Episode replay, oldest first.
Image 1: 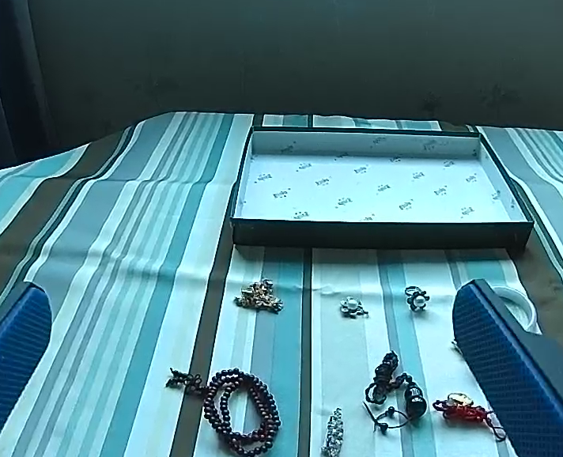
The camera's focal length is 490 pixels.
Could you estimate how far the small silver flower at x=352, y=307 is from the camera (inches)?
17.7 inches
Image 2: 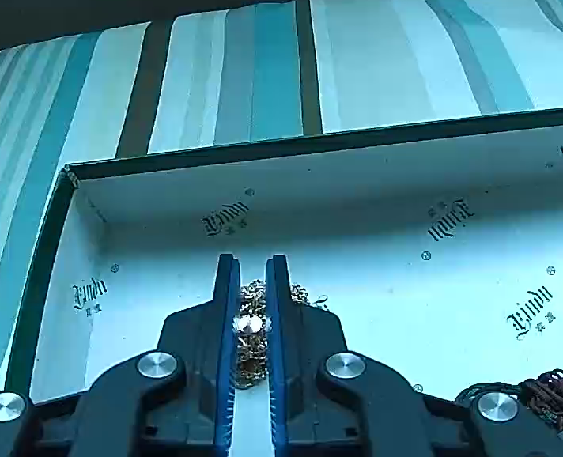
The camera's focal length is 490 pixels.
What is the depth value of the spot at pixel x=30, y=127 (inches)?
9.6 inches
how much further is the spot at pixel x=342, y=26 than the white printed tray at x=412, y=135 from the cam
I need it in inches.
3.9 inches
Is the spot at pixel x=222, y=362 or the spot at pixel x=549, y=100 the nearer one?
the spot at pixel x=222, y=362
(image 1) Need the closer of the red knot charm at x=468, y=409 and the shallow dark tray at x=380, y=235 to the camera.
the red knot charm
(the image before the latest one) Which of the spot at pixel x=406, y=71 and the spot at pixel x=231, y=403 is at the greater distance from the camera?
the spot at pixel x=406, y=71
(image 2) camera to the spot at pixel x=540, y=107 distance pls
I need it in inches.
7.3 inches
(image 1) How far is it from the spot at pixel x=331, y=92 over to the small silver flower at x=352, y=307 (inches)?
27.0 inches
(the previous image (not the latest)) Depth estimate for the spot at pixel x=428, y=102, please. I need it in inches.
40.6 inches
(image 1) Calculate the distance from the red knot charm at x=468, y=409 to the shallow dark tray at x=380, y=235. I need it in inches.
8.5 inches
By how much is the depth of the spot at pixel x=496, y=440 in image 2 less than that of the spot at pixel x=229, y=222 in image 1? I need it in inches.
19.6 inches
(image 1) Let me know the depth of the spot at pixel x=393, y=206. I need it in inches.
22.9 inches
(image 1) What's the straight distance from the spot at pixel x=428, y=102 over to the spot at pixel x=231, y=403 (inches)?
34.0 inches
